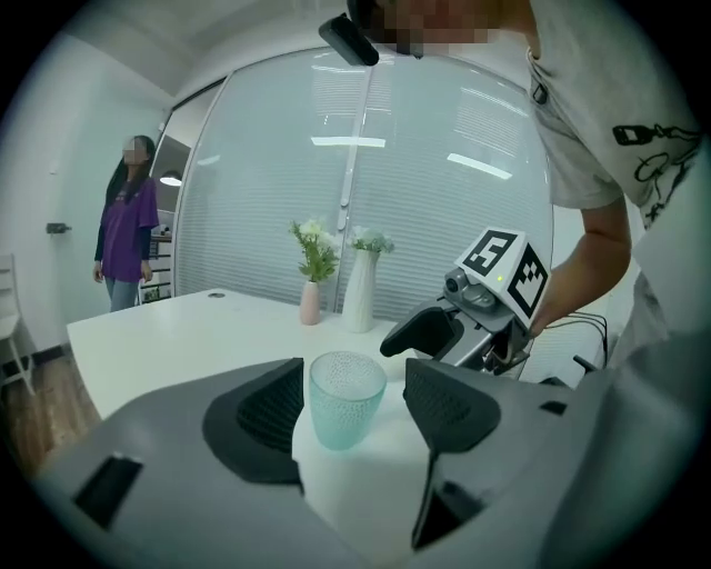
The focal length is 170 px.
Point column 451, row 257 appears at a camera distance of 63.7 cm.
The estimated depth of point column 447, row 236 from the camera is 63.0 cm.
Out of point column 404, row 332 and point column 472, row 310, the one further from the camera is point column 404, row 332.
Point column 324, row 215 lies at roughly 65.9 cm from the camera.
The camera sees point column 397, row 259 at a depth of 65.6 cm.
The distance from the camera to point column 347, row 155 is 62.2 cm.
